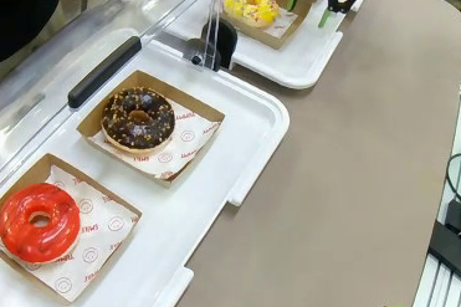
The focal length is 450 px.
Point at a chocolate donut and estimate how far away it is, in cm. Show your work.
Location: (137, 122)
Endpoints: (102, 120), (174, 120)
Span in pixels = 174 - 102 = 72 px
Actual span ≈ 9.1 cm
Distance from the camera = focal length · actual span / span in pixels = 450 · 9.1 / 72 = 56.9 cm
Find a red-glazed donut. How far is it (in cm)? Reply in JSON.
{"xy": [35, 244], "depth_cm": 44.2}
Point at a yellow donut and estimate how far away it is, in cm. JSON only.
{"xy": [251, 5], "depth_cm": 70.3}
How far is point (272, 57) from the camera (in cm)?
67.5
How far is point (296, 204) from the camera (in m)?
0.558
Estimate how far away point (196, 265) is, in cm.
49.9
